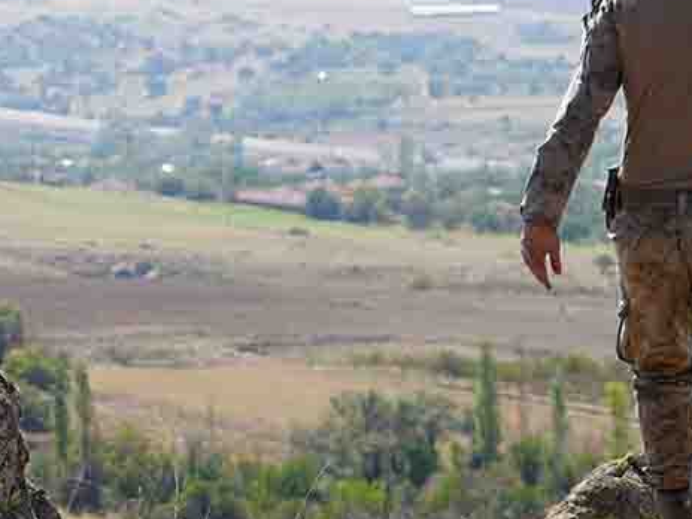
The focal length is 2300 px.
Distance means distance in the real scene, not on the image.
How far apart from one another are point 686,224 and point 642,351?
0.57m

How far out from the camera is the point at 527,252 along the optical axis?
28.5 ft

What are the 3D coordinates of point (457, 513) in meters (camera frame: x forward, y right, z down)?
(64.14, 3.06, 7.04)

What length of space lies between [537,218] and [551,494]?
63487 millimetres

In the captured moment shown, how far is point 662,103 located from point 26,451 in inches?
105

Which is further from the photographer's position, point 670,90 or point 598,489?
point 598,489

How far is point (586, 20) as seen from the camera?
8906mm

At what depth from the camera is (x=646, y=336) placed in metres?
8.73

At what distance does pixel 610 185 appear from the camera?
8721mm

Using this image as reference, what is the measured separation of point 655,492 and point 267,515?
151ft

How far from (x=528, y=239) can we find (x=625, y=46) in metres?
0.79

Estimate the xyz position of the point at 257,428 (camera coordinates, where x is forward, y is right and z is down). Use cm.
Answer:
(7800, -301, 574)

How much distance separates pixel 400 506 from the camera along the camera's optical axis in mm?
65206

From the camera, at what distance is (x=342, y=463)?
76735mm

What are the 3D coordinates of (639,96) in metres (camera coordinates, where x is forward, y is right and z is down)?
(8.58, 1.08, -0.60)

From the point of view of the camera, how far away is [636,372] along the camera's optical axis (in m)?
8.89

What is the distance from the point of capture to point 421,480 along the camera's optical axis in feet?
259

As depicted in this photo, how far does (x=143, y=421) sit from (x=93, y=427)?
2969 mm

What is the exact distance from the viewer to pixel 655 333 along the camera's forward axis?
28.6 feet

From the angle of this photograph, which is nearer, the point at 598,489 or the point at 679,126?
the point at 679,126
